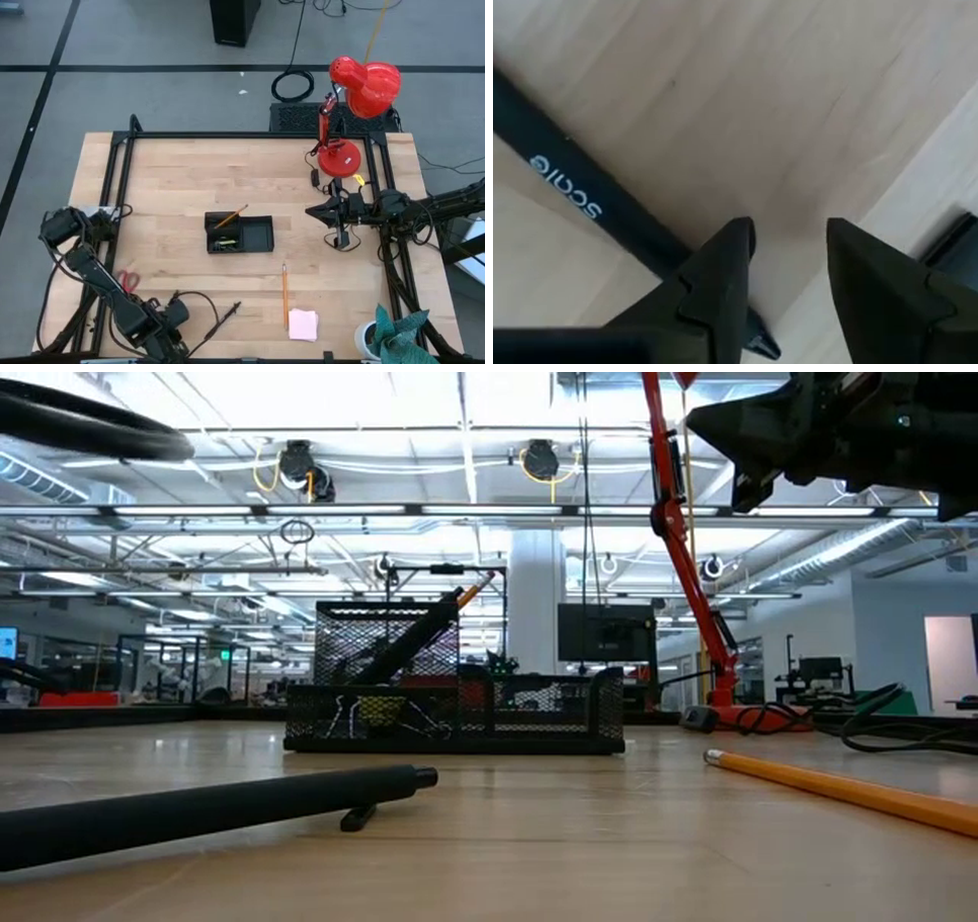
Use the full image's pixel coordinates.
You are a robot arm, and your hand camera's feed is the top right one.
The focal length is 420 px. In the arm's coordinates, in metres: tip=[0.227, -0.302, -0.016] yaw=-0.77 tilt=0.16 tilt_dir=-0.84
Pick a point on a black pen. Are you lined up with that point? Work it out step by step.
Black pen: at (521, 150)
Spot straight below the gripper: (782, 233)
Offset right in the image ≈ -0.058 m
Offset up in the image ≈ 0.028 m
Image right, in the arm's axes = (cos(yaw), sin(yaw)) = (cos(-0.77), sin(-0.77)) = (0.718, -0.696)
Image up, in the arm's axes = (-sin(yaw), cos(yaw)) = (0.696, 0.718)
Move = offset right * image right + offset up * image up = -0.058 * (0.718, -0.696) + 0.028 * (0.696, 0.718) = (-0.022, 0.060) m
Goal = tip + move = (0.227, -0.302) + (-0.022, 0.060) = (0.205, -0.242) m
Distance to move = sqrt((-0.022)^2 + 0.060^2) = 0.064 m
Lined up (within 0.02 m)? 0.064 >= 0.02, so no
